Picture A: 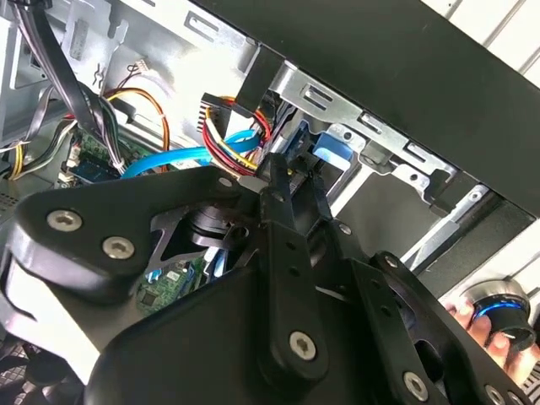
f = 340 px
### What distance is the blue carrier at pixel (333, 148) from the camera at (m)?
0.140 m

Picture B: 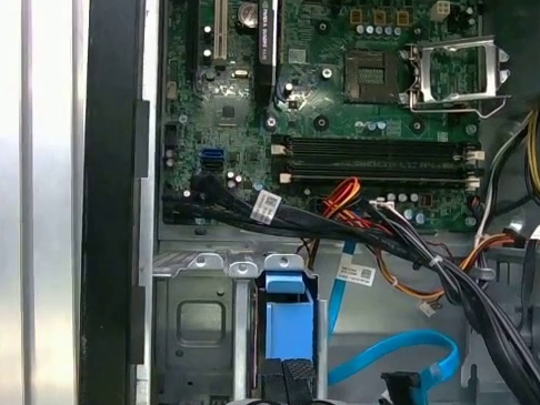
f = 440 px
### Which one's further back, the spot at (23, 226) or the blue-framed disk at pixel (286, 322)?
the spot at (23, 226)

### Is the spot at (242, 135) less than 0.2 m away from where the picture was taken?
nope

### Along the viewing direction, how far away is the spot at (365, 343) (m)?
0.353 m

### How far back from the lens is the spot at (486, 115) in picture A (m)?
0.117 m

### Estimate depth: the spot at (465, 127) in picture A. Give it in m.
0.119 m

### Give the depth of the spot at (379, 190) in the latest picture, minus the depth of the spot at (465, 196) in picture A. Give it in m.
0.197 m

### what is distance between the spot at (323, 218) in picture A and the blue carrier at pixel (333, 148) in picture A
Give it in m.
0.032 m

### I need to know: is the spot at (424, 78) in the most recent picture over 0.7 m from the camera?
nope

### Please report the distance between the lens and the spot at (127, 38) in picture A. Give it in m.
0.273 m

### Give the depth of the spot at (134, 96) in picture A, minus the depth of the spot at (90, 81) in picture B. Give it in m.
0.117 m

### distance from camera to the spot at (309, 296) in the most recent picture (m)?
0.200 m

